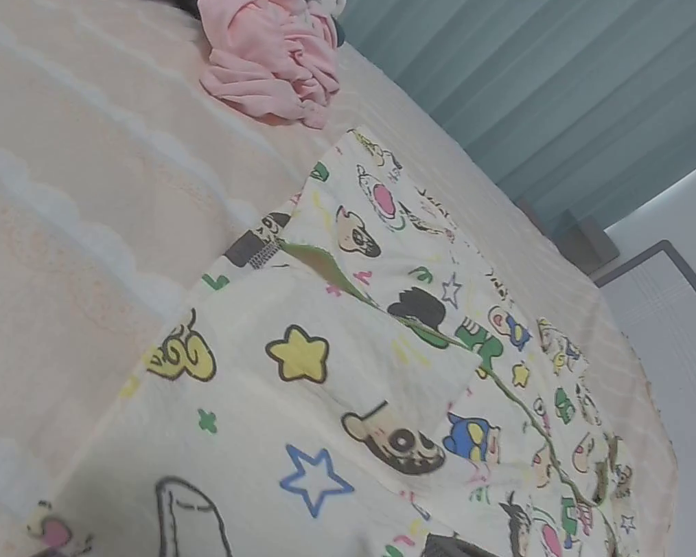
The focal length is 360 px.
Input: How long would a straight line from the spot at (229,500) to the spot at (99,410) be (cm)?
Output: 4.6
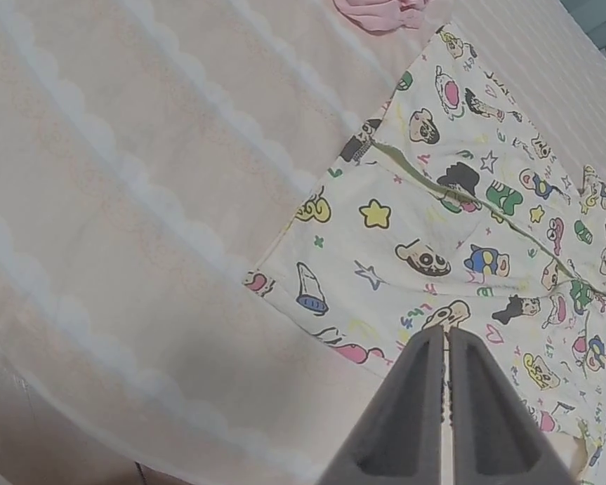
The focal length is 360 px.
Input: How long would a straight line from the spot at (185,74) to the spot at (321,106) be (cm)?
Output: 10.5
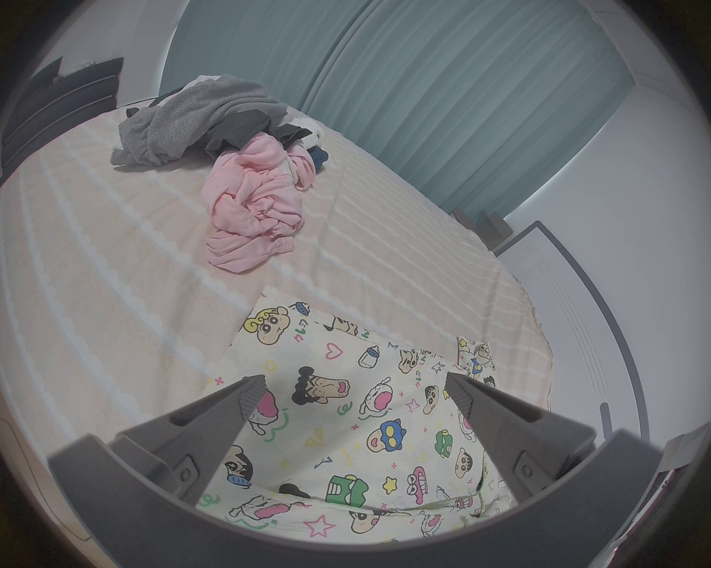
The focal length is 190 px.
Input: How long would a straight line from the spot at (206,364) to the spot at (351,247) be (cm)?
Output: 30.1
